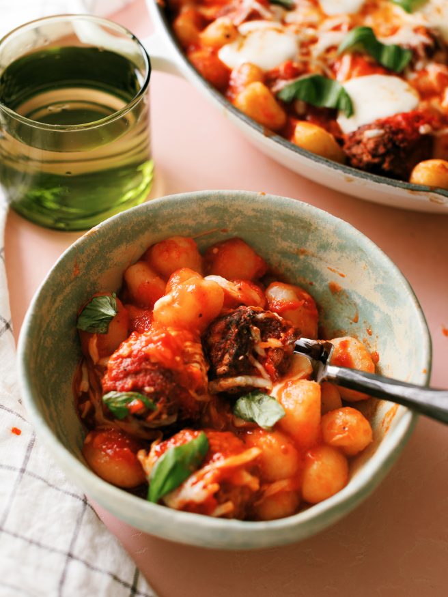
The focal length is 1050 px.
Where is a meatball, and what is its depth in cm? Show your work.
Position in the image: (212, 475)
Opposite edges: (138, 455), (259, 488)
Apparent span = √((259 − 138)² + (488 − 455)²) = 125 px
Real span ≈ 4.5 cm
Distance = focal length × real span / apparent span = 1050 × 4.5 / 125 = 37.8 cm
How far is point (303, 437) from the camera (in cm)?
40.6
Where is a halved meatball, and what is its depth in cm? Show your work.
Position in the image: (160, 375)
Opposite edges: (121, 344), (199, 408)
Apparent span = √((199 − 121)² + (408 − 344)²) = 101 px
Real span ≈ 3.8 cm
Distance = focal length × real span / apparent span = 1050 × 3.8 / 101 = 39.5 cm
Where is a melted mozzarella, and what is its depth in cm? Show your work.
Position in the image: (376, 99)
Opposite edges: (339, 112), (412, 87)
Apparent span = √((412 − 339)² + (112 − 87)²) = 77 px
Real span ≈ 4.1 cm
Distance = focal length × real span / apparent span = 1050 × 4.1 / 77 = 55.9 cm
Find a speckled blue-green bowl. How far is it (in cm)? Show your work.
Position in the image: (288, 249)
Opposite edges: (18, 361), (421, 317)
Apparent span = √((421 − 18)² + (361 − 317)²) = 405 px
Real span ≈ 16.6 cm
Distance = focal length × real span / apparent span = 1050 × 16.6 / 405 = 43.0 cm
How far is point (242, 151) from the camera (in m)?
0.58
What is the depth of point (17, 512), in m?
0.42
